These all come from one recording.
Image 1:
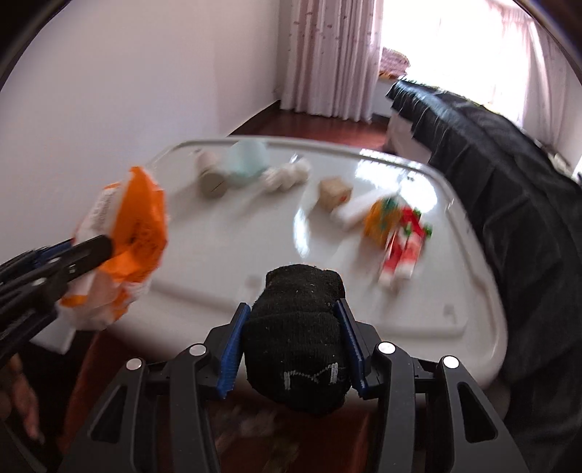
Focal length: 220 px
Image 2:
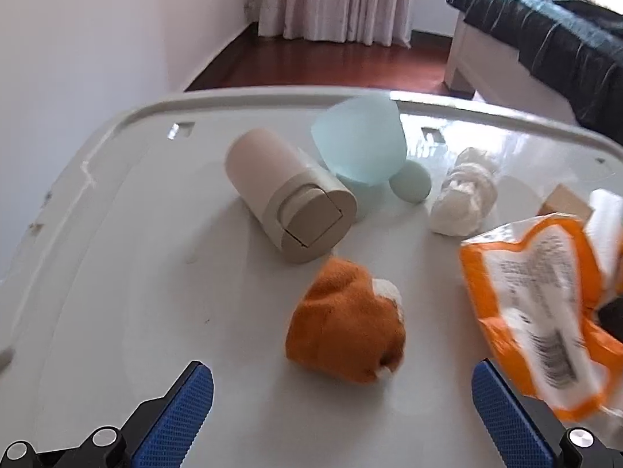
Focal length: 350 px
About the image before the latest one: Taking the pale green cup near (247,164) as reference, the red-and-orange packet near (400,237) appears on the right side in the photo.
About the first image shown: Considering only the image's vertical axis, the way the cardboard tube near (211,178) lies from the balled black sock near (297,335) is up.
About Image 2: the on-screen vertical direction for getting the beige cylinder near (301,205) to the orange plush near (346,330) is down
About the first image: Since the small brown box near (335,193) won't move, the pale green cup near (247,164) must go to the right in the image to meet it.
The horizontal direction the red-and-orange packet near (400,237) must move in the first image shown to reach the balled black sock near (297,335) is left.
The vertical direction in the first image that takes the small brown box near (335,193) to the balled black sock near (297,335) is down.
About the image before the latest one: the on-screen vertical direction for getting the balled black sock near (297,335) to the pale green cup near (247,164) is up
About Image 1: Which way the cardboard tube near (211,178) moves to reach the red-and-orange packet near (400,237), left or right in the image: right.
